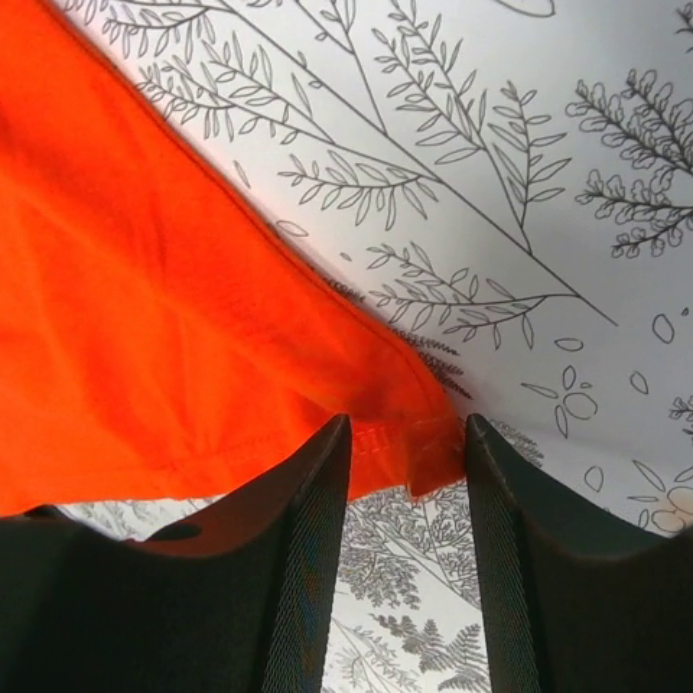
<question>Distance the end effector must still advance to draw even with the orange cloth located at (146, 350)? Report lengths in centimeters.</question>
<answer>4.9cm</answer>
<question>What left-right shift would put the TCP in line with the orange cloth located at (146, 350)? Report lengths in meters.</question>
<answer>Left by 0.094m</answer>
